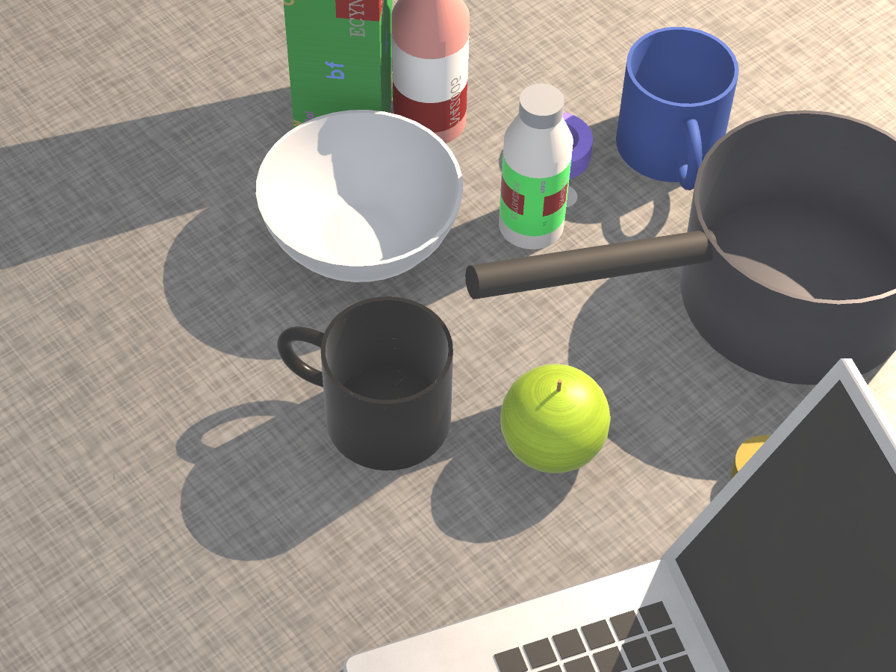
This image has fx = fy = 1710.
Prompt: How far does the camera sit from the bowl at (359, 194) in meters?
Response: about 1.26 m

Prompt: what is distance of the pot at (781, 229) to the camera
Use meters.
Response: about 1.25 m

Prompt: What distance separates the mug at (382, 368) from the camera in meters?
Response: about 1.17 m

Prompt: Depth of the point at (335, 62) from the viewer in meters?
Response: about 1.22 m

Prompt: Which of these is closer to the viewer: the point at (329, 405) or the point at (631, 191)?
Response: the point at (329, 405)

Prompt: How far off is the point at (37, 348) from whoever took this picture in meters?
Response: about 1.18 m

